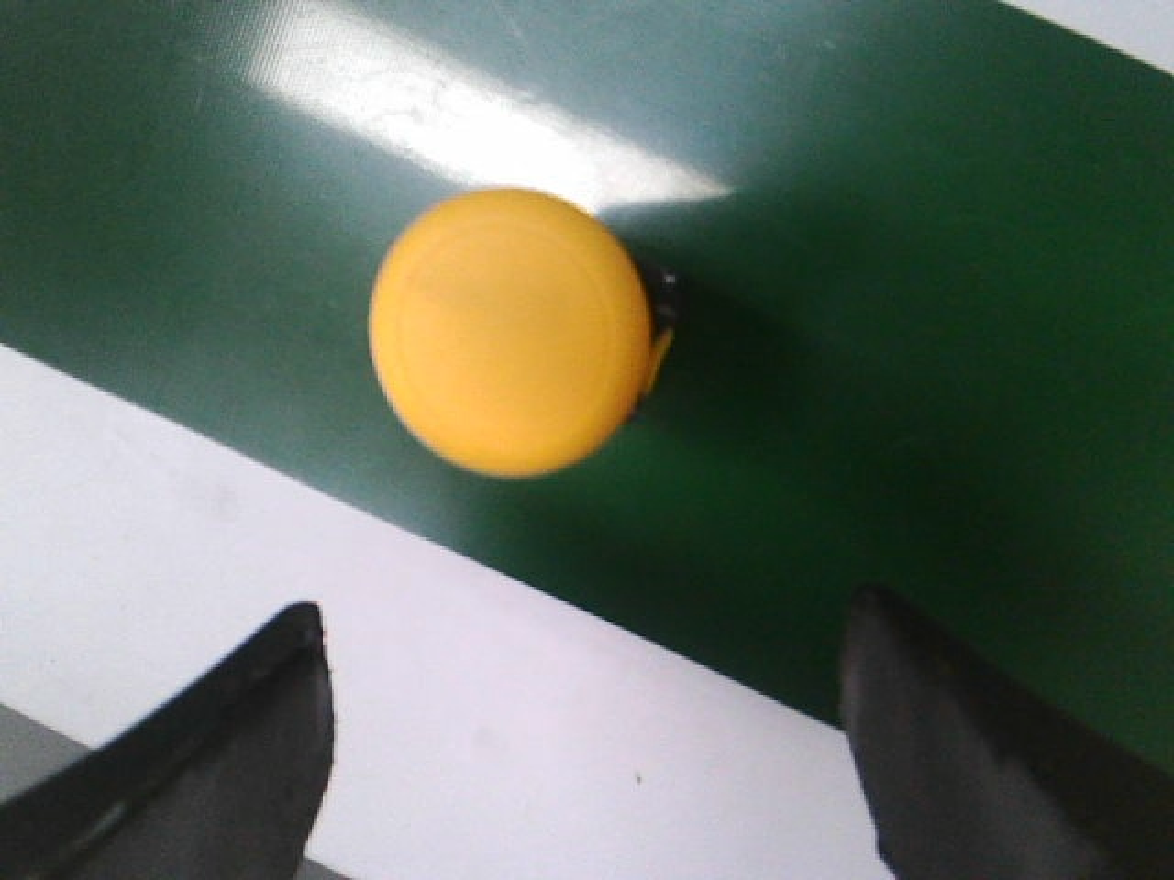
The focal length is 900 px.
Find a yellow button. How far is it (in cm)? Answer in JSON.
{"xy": [510, 321], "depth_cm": 10.1}
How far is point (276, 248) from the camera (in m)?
0.20
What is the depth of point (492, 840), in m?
0.30
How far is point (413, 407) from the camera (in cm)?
10.5
